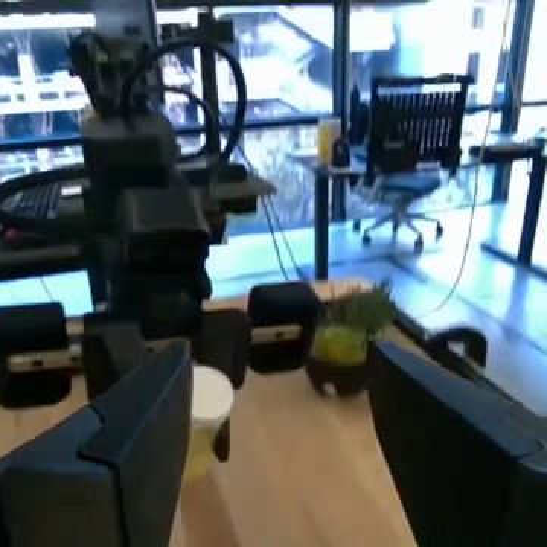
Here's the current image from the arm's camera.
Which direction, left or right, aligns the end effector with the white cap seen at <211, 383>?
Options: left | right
left

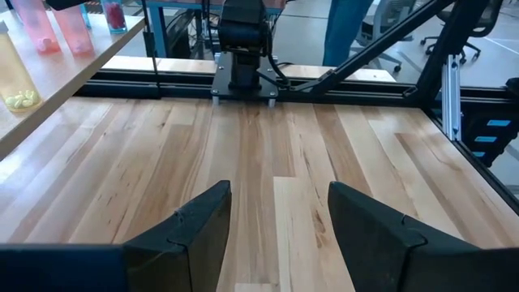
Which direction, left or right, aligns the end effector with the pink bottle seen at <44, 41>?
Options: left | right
left

